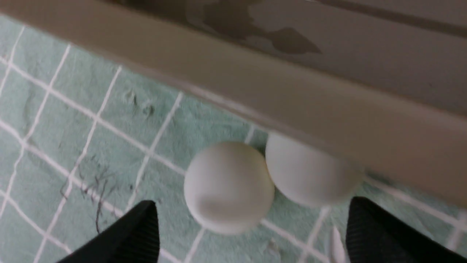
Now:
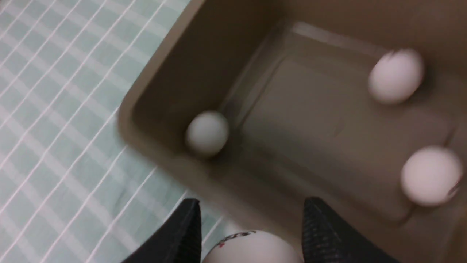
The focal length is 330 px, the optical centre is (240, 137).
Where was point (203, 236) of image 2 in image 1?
[166, 147]
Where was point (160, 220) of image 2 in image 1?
[102, 133]
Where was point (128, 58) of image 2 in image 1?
out of view
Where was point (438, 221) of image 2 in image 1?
out of view
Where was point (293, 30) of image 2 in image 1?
out of view
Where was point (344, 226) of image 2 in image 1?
on the gripper
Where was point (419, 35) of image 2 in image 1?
out of view
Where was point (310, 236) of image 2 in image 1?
on the gripper
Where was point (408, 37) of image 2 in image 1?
out of view
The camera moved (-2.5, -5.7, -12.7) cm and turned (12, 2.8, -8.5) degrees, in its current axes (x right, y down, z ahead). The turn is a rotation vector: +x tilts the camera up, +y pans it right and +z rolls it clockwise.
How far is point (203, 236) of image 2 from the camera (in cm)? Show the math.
Same point in image 1: (166, 147)
Lens distortion: small
Corrected for the turn = (166, 147) rotated by (-12, -2.8, 8.5) degrees = (141, 205)
Shift in x = 141 - 203 = -62 px
Pixels from centre = 141 - 240 = -99 px
Depth = (focal length * move right - pixels from centre * move ahead) / shift = (330 * (-2.5) - (-99) * (-12.7)) / (-62) = (-825 - 1257.3) / (-62) = -2082.3 / (-62) = 33.6 cm
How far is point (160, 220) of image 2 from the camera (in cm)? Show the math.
Same point in image 1: (102, 133)
Lens distortion: small
Corrected for the turn = (102, 133) rotated by (-12, -2.8, 8.5) degrees = (78, 181)
Shift in x = 78 - 160 = -82 px
Pixels from centre = 78 - 240 = -162 px
Depth = (focal length * move right - pixels from centre * move ahead) / shift = (330 * (-2.5) - (-162) * (-12.7)) / (-82) = (-825 - 2057.4) / (-82) = -2882.4 / (-82) = 35.2 cm
